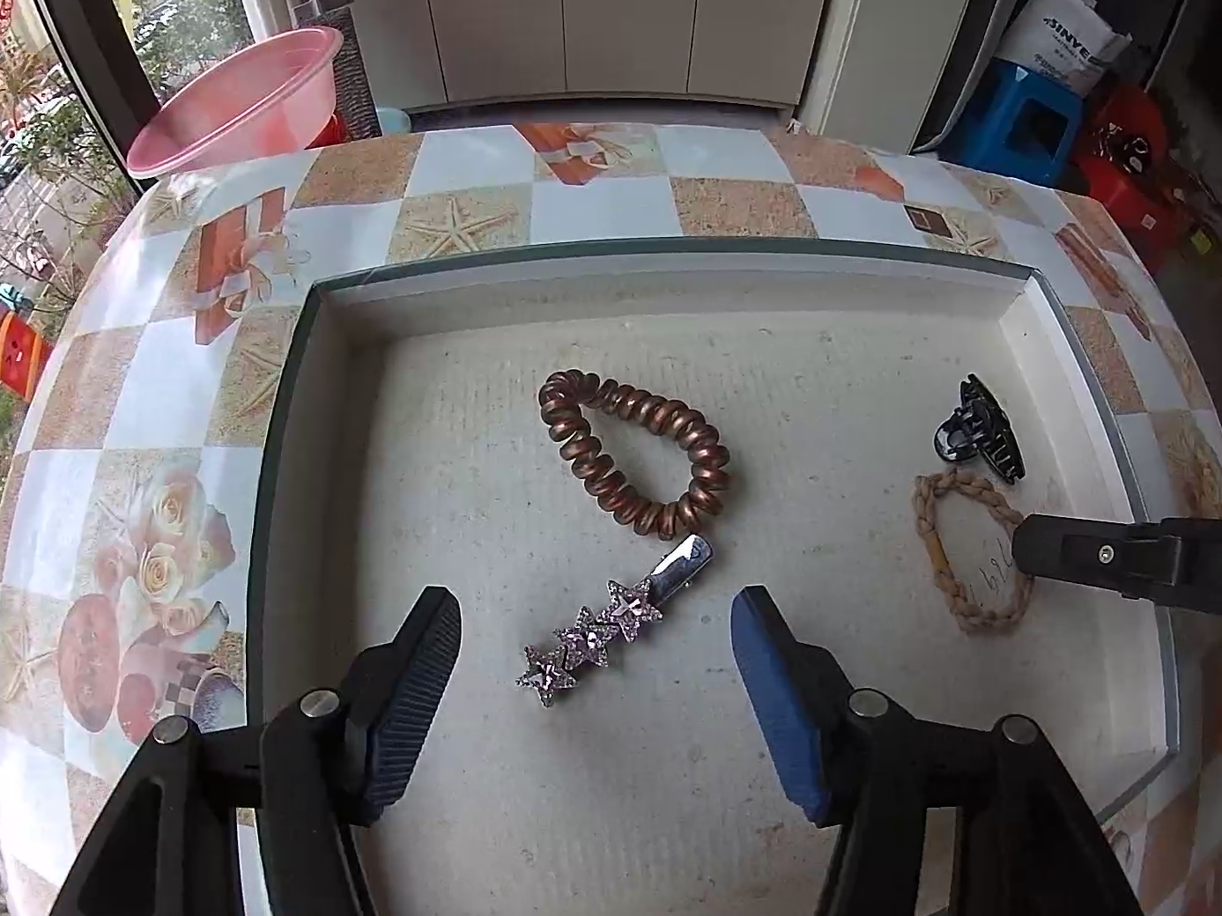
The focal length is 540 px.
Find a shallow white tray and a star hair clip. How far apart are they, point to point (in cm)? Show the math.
Shallow white tray: at (611, 841), depth ≈ 11.8 cm
Star hair clip: at (631, 607), depth ≈ 13.6 cm
Offset across the image ≈ 6.3 cm
Depth offset = 13.6 − 11.8 = 1.8 cm
Distance = √(offset across the image² + depth offset²) = √(6.3² + 1.8²) = 6.6 cm
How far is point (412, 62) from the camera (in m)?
0.957
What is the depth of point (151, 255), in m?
0.204
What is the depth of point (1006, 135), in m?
0.906
